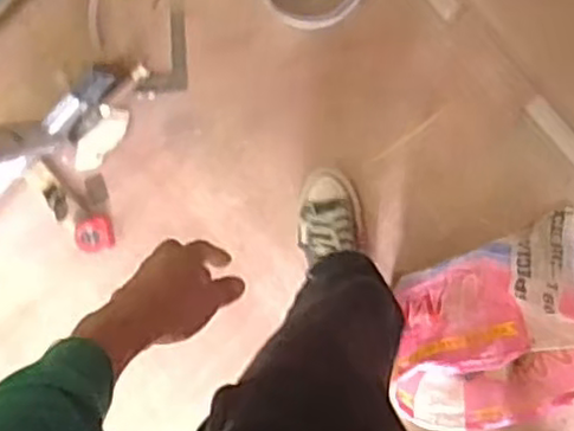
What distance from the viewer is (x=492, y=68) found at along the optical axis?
1295 mm

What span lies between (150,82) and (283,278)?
43.2cm

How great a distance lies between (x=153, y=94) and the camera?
1493mm

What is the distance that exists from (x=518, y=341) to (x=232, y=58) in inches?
28.12

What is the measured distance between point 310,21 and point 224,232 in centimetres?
40.8

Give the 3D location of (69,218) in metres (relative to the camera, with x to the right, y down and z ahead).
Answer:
(-0.387, 0.008, 1.471)

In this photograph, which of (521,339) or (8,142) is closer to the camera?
(521,339)

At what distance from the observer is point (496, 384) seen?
1284 millimetres

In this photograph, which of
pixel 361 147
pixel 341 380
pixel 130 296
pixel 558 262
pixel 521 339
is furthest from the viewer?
pixel 361 147

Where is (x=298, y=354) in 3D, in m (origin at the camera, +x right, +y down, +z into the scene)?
(0.012, 0.131, 0.738)

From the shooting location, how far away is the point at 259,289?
4.818ft

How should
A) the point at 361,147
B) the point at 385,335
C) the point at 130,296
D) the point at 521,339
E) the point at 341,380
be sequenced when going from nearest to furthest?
the point at 130,296 → the point at 341,380 → the point at 385,335 → the point at 521,339 → the point at 361,147

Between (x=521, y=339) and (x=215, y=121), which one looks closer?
(x=521, y=339)

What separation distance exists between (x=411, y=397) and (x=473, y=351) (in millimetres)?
163

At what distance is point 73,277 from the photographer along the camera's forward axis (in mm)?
1504

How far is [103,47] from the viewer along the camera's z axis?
59.01 inches

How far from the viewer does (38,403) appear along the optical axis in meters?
0.490

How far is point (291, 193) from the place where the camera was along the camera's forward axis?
1444 millimetres

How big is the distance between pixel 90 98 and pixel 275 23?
36.0 cm

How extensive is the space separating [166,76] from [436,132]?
0.510 m

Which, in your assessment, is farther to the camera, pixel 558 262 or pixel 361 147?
pixel 361 147

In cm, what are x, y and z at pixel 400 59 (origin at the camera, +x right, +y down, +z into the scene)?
(19.9, -26.8, 136.2)

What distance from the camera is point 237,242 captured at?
145.3cm
